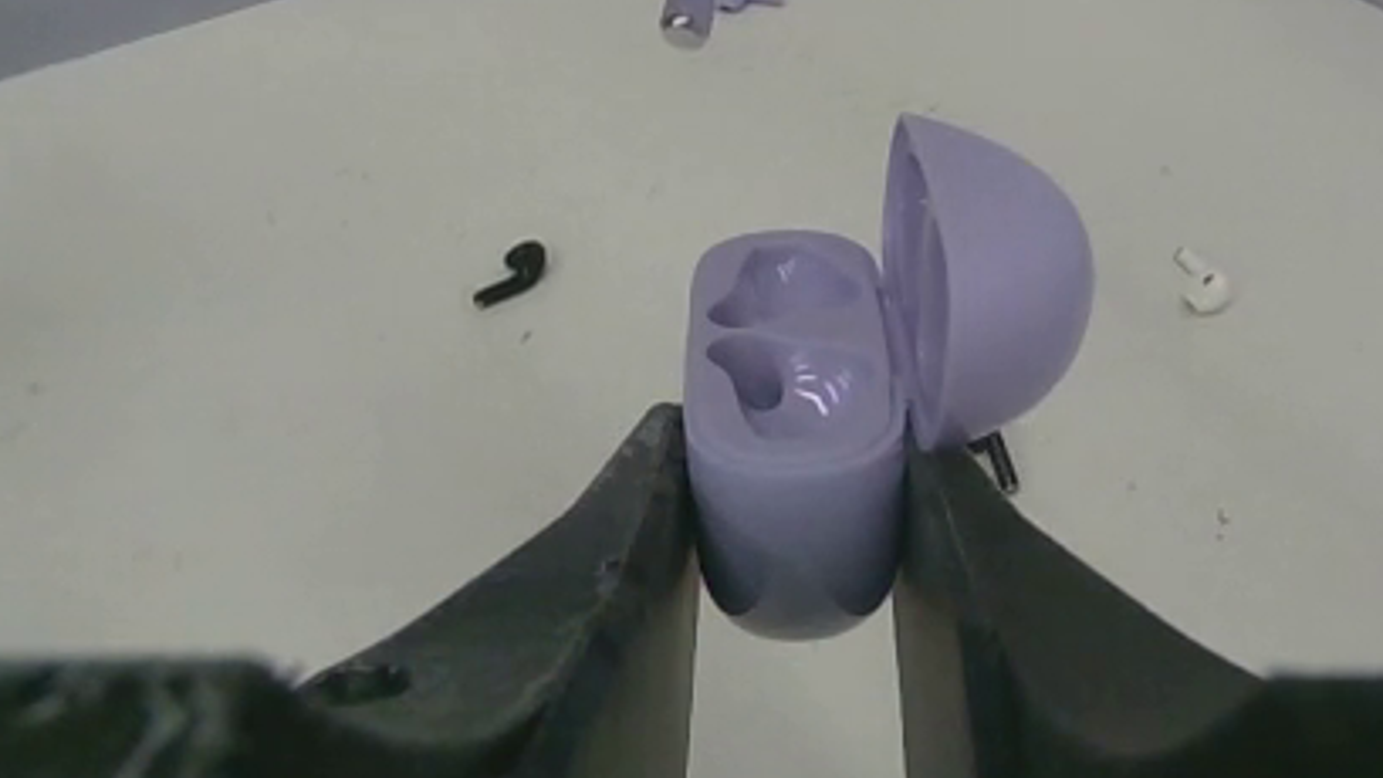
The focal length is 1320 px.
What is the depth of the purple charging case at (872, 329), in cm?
12.9
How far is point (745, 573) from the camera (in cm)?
11.8
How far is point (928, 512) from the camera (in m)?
0.113
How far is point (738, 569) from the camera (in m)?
0.118
